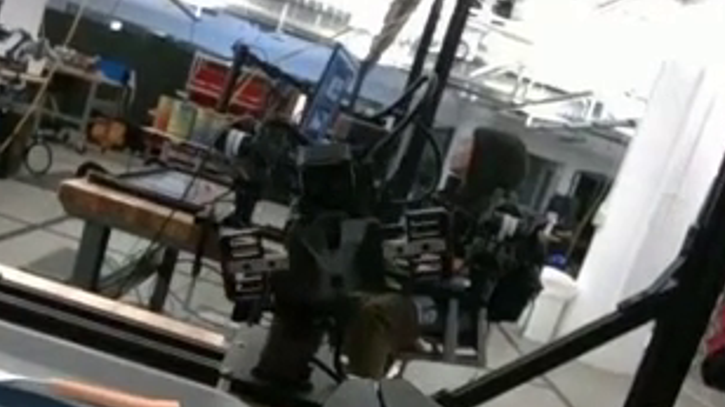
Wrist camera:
(1) How far is the surface at (321, 248) from me, looking through this camera in centimetres? Roughly is fine.
Solution: Around 61 cm
(2) How far is the surface at (655, 114) from me, looking through this camera in centimetres? Roughly is fine.
Solution: Around 492 cm
(3) How far is the surface at (109, 139) from me, looking through this camera in centimetres? Roughly is fine.
Solution: Around 522 cm
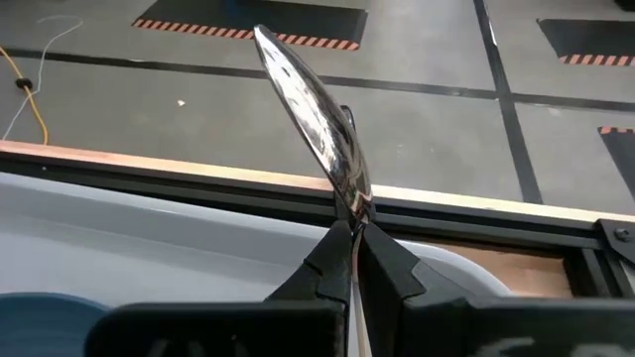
(4) How far is the surface at (422, 150) from me, looking through this camera in centimetres? Roughly is fine.
Solution: Around 142 cm
(5) How far is the surface at (172, 292) from me, looking through this camera in centimetres? Roughly is fine.
Solution: Around 20 cm
(6) How far is the surface at (587, 97) from me, looking through this camera in centimetres? Roughly is fine.
Solution: Around 162 cm
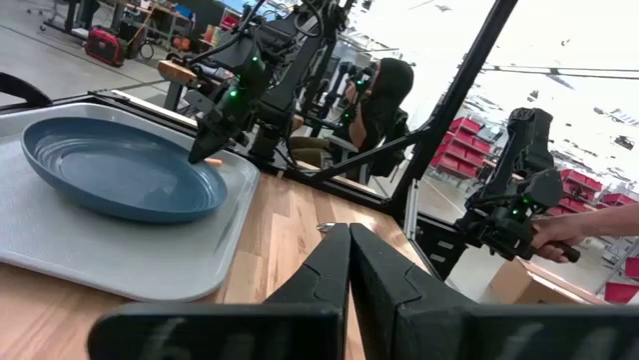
(7) How far is the surface at (274, 249) from me, looking through this camera in centimetres? Roughly is fine.
Solution: Around 47 cm
(8) How far is the surface at (458, 131) from me, looking through this camera in centimetres? Roughly is fine.
Solution: Around 481 cm
(9) How far is the surface at (542, 64) from me, looking through this camera in centimetres? Roughly is fine.
Solution: Around 405 cm
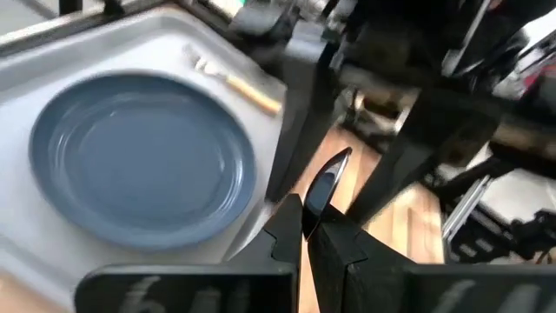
(10) How far is the surface at (376, 203) from me, looking through this camera in centimetres? Roughly is fine.
Solution: Around 12 cm
(11) How far is the surface at (182, 93) from me, looking through this camera in centimetres? Roughly is fine.
Solution: Around 43 cm
(12) How far is the blue plate at (139, 165) from me, looking through this camera in centimetres? Roughly is fine.
Solution: Around 35 cm
